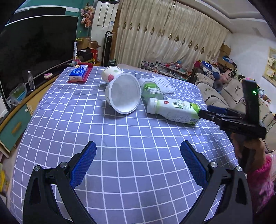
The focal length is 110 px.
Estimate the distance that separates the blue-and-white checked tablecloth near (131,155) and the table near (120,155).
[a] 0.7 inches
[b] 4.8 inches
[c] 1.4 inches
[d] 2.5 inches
[a]
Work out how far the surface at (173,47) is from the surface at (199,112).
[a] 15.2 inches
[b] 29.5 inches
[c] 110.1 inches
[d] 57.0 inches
[c]
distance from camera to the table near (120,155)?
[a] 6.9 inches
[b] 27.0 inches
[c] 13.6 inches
[a]
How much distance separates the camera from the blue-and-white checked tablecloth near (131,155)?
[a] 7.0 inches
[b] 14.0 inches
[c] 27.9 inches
[a]
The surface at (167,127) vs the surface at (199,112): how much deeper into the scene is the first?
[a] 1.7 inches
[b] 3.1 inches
[a]
